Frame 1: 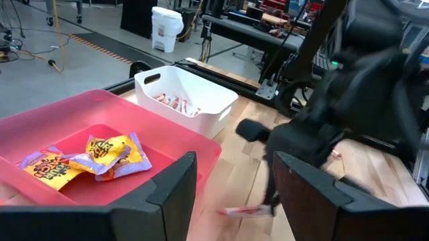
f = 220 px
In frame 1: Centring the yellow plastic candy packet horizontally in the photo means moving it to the right.
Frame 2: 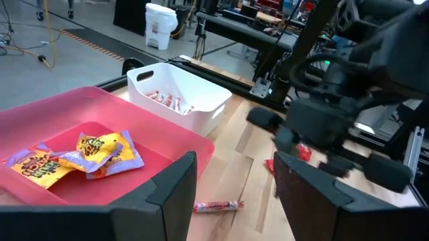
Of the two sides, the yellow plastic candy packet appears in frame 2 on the left.
